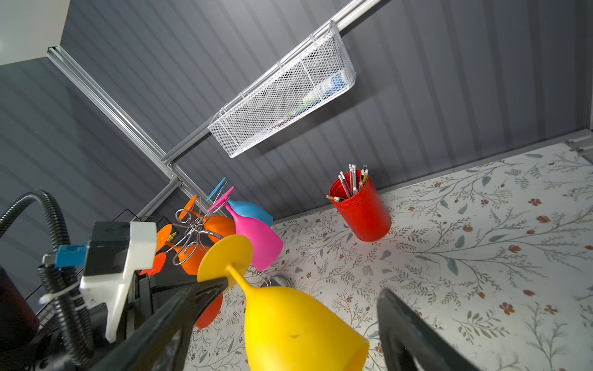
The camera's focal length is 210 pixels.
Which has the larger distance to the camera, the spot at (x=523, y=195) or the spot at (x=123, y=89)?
the spot at (x=123, y=89)

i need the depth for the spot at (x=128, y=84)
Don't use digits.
seventy-three centimetres

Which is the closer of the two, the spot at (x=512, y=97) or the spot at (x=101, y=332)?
the spot at (x=101, y=332)

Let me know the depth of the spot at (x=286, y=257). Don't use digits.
seventy-one centimetres

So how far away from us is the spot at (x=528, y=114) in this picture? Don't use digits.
forty-seven centimetres

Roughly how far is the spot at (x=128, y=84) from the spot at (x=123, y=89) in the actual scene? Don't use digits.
four centimetres

